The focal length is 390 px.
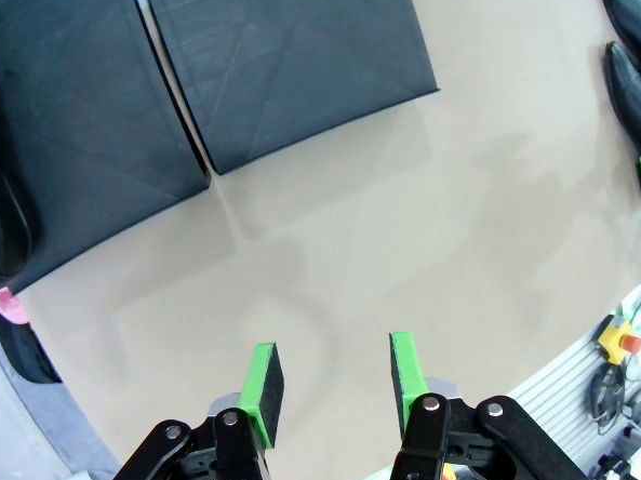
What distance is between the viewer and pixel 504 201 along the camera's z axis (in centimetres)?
43.2

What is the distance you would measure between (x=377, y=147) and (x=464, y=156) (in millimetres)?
105

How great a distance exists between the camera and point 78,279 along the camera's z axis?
0.34 m

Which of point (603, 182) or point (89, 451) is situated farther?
point (89, 451)

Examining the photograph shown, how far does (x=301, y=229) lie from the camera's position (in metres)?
0.39

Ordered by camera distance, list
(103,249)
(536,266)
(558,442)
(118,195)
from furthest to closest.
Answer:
(558,442), (536,266), (103,249), (118,195)

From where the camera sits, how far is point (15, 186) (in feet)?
0.83

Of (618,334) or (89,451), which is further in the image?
(89,451)

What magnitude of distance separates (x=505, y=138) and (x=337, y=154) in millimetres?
211

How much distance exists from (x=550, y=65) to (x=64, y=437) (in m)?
1.87

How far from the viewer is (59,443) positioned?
1.20 metres

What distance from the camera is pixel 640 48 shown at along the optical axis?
43.3 cm

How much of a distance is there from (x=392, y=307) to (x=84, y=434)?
1.47 m

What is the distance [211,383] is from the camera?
1.252 ft

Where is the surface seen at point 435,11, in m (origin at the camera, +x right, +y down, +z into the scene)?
(0.131, -0.268, 0.391)

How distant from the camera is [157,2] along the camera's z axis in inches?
9.64

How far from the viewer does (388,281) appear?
1.347 ft

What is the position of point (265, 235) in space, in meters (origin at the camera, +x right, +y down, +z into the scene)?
(-0.054, -0.005, 0.379)

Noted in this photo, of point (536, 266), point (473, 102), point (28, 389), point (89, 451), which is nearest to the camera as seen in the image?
point (473, 102)

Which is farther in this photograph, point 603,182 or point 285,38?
point 603,182

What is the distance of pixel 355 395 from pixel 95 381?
0.29 metres

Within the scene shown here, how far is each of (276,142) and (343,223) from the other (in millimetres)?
119

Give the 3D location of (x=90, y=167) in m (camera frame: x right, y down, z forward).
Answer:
(-0.183, -0.059, 0.272)
